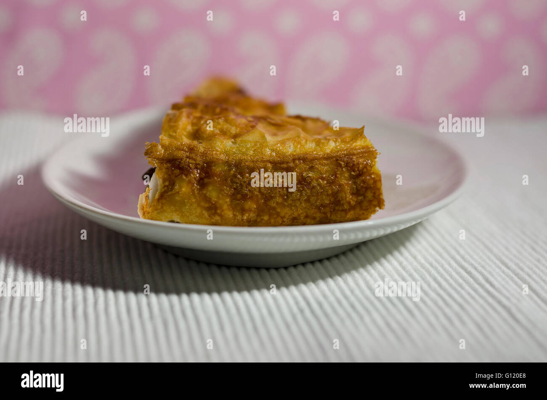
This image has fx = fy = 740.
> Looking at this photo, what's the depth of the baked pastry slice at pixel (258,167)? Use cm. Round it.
29cm
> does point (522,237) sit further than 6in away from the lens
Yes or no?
yes
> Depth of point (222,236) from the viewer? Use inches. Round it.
11in
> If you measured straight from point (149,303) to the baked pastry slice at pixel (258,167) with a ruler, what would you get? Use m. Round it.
0.07m
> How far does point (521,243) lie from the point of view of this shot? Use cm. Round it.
33cm
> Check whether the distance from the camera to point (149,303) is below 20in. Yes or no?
yes
